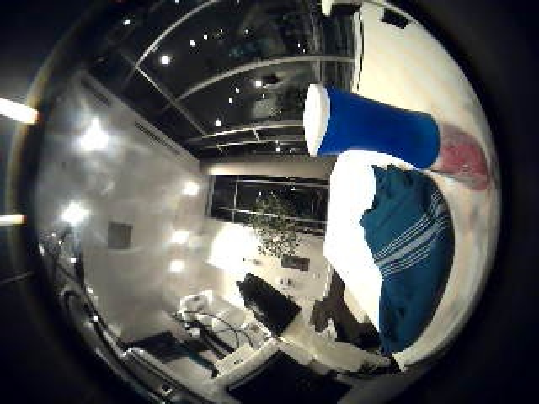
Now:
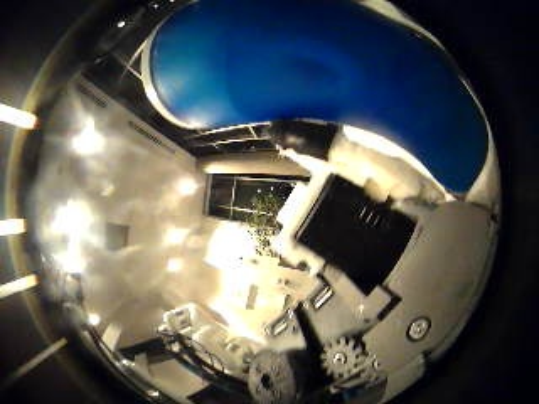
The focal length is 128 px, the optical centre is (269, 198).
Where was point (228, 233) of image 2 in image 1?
[231, 233]
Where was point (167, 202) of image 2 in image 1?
[170, 203]
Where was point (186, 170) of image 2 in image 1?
[188, 172]
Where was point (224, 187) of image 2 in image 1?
[225, 189]
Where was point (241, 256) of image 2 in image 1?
[244, 257]
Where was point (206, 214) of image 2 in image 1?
[208, 215]
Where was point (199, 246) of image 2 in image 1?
[202, 246]
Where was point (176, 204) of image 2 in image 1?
[178, 204]
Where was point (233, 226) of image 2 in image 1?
[235, 227]
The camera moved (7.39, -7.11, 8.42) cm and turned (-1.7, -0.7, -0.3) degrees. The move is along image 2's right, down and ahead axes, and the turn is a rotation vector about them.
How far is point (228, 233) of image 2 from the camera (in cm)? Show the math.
Match in image 1: (231, 233)
Lens distortion: small
Without the rotation = (231, 233) rotated by (1.7, 0.7, 0.3) degrees = (233, 229)
Parallax in x = 233 - 228 = 5 px, too small to triangulate
Depth ≈ 327.4 cm
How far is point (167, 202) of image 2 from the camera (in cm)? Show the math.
Match in image 1: (170, 203)
Lens distortion: too large to triangulate
Depth ≈ 242.0 cm
